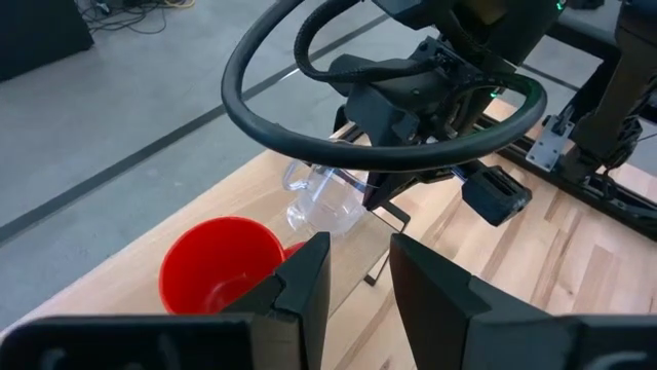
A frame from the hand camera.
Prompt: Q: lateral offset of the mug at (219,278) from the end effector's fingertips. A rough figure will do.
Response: Approximately 11 cm left.

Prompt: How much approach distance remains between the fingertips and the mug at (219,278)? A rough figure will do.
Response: I'd say 15 cm.

